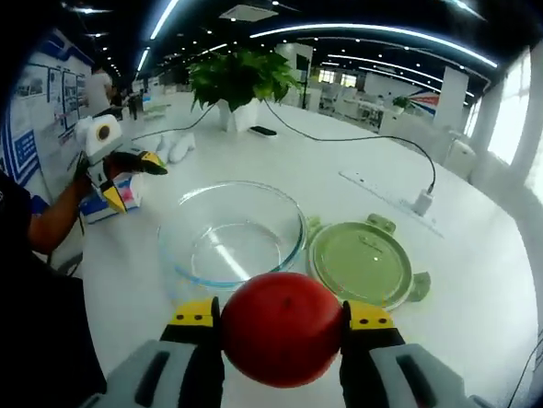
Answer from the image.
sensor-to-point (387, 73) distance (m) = 3.7
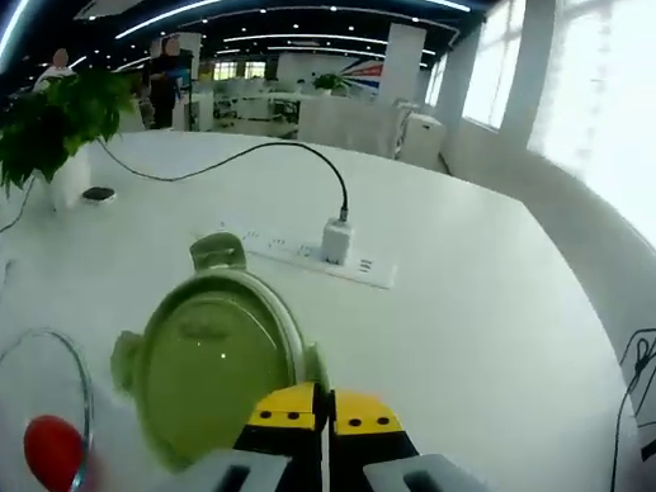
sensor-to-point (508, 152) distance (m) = 1.7
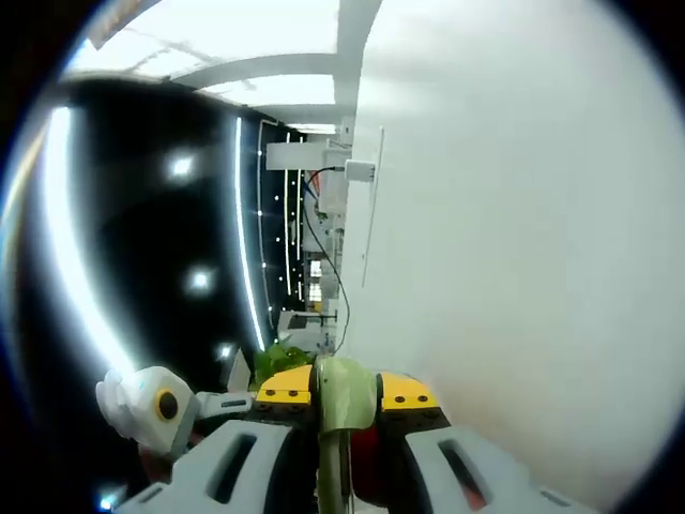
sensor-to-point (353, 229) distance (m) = 0.7
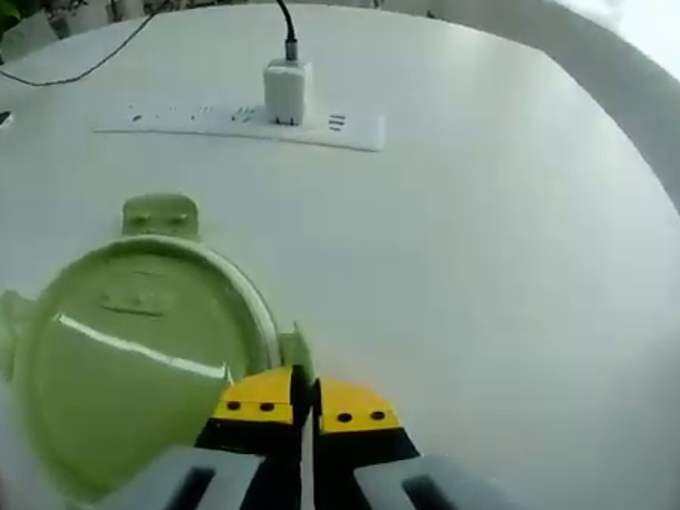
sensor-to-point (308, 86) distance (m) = 0.2
